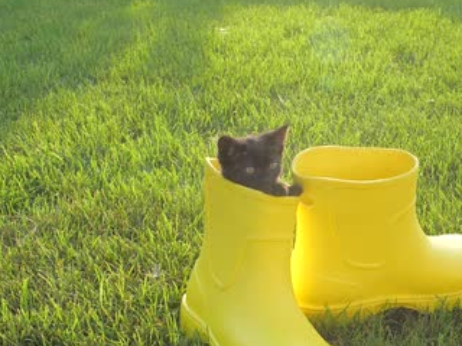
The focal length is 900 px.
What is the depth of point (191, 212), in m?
1.439
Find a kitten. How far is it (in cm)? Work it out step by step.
Pixel: (256, 162)
Edges: (218, 140), (302, 191)
Size in the image = sqrt((302 - 218)**2 + (191 - 140)**2) = 98 px
True size ~ 11.3 cm
Distance from the camera = focal length * true size / size in the image = 900 * 11.3 / 98 = 103.8 cm
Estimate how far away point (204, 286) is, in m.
1.101
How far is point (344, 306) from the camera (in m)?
1.149
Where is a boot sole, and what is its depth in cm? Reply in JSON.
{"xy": [409, 302], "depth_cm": 117.3}
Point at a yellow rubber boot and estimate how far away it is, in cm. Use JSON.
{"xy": [256, 294], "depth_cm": 105.3}
